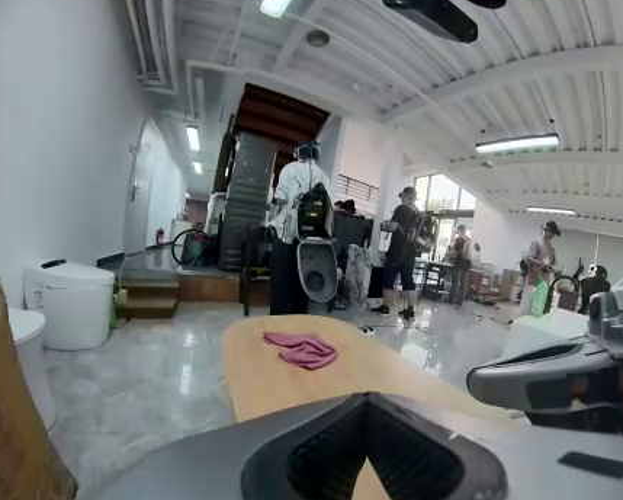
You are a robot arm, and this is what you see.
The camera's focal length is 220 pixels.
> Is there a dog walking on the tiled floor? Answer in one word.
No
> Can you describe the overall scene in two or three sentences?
This is a large indoor space with white walls, a sloped corrugated ceiling and a shiny grey tiled floor. Several people stand around the room, including one wearing a backpack, and white toilets sit along the left side. In the foreground is a light wooden table with rounded corners, with parts of a gripper at the bottom edge.
> Need depth of the surface at (240, 101) from the camera.
275 cm or so.
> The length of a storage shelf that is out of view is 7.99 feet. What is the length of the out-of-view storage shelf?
The storage shelf is 7.99 feet long.
> Estimate the camera's range to the surface at (503, 199).
Somewhere near 385 cm.
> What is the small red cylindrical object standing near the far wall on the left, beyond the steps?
It is a fire extinguisher.
